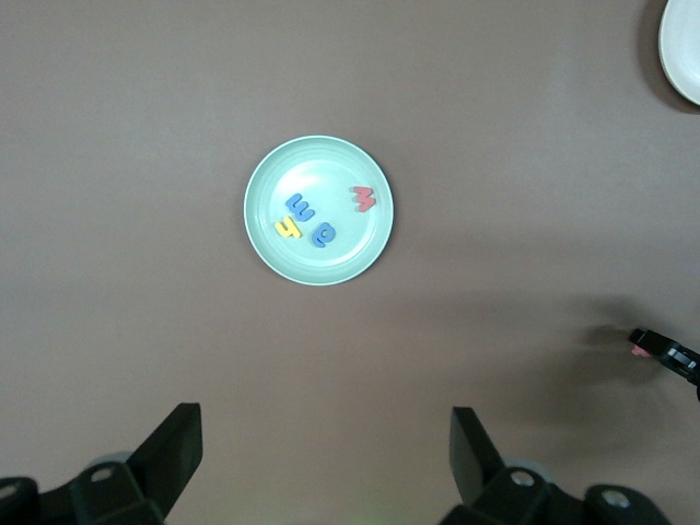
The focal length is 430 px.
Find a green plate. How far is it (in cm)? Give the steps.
Location: (317, 163)
Edge pixels: (243, 211), (393, 211)
Span in pixels = 393 - 243 = 150 px
True span ~ 20.0 cm
Depth = focal length * true span / span in pixels = 430 * 20.0 / 150 = 57.3 cm
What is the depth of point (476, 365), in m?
0.632
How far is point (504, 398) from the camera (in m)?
0.642
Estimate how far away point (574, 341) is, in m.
0.627
